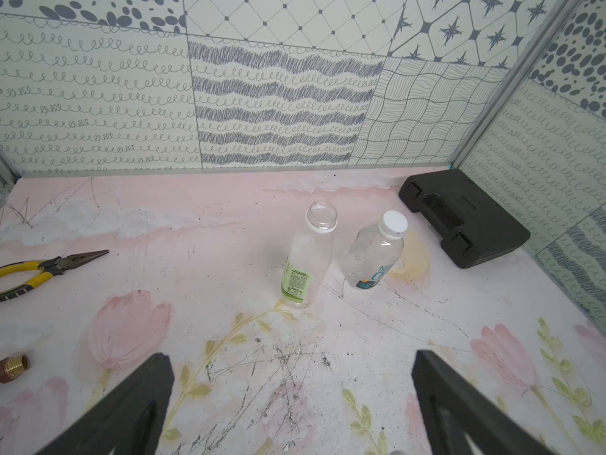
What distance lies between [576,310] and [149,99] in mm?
975

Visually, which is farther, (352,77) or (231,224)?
(352,77)

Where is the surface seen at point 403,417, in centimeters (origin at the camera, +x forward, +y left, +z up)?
(37.8, -14.3, -25.4)

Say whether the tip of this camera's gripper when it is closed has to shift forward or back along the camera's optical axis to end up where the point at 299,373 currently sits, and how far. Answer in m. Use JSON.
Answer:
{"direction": "forward", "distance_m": 0.288}

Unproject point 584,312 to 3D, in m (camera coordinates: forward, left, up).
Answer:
(0.565, -0.589, -0.165)

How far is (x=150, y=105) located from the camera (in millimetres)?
504

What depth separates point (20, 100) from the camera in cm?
43.8

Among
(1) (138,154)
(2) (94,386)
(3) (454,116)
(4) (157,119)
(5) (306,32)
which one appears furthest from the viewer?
(3) (454,116)

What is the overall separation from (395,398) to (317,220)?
28.4 centimetres

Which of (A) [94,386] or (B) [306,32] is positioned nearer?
(A) [94,386]

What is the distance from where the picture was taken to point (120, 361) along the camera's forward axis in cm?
34.7

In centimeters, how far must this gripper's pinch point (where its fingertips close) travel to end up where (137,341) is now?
37.6

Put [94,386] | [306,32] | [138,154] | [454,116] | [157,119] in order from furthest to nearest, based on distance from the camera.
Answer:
[454,116], [138,154], [157,119], [306,32], [94,386]

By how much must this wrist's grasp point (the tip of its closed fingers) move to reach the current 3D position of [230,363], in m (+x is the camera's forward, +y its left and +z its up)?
(0.277, 0.103, -0.138)

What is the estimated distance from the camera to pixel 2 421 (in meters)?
0.29

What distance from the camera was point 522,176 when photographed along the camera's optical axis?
71.6 centimetres

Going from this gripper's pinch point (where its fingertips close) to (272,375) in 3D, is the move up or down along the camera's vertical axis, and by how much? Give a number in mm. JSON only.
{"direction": "down", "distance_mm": 153}

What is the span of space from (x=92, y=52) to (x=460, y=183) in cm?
82.9

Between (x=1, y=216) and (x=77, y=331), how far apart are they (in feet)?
0.94

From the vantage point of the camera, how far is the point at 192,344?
37.9cm

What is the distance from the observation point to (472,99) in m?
0.73

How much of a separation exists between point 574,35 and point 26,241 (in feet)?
3.88

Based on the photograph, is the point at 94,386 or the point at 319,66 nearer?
the point at 94,386

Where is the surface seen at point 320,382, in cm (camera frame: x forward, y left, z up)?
(38.3, -2.5, -21.4)

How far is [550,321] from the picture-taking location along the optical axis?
0.54 metres

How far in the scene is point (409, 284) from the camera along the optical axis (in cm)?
52.5

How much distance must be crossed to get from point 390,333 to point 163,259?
421 millimetres
